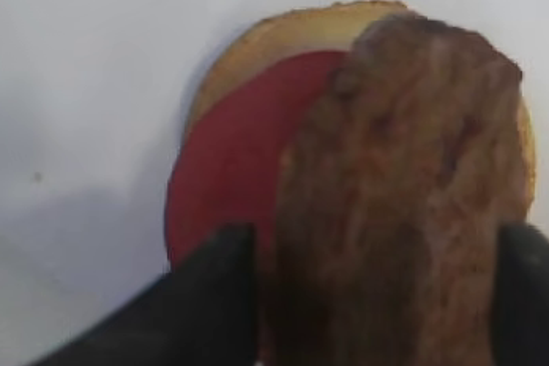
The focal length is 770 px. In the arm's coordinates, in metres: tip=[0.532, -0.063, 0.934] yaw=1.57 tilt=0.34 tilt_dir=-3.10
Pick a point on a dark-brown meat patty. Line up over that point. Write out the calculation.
Dark-brown meat patty: at (393, 242)
Spot straight below the gripper: (378, 280)
Error right in the image ~ 0.002 m
Error up in the image ~ 0.007 m
Image right, in the arm's axes = (cos(yaw), sin(yaw)) = (cos(1.57), sin(1.57)) = (0.001, 1.000)
Image up, in the arm's axes = (-sin(yaw), cos(yaw)) = (-1.000, 0.001)
Move = error right * image right + error up * image up = 0.002 * (0.001, 1.000) + 0.007 * (-1.000, 0.001) = (-0.007, 0.002) m
New position = tip + move = (0.532, -0.063) + (-0.007, 0.002) = (0.525, -0.061) m
Distance to move = sqrt((-0.007)**2 + 0.002**2) = 0.007 m
Lined up to begin with (within 0.02 m)? 0.007 < 0.02, so yes
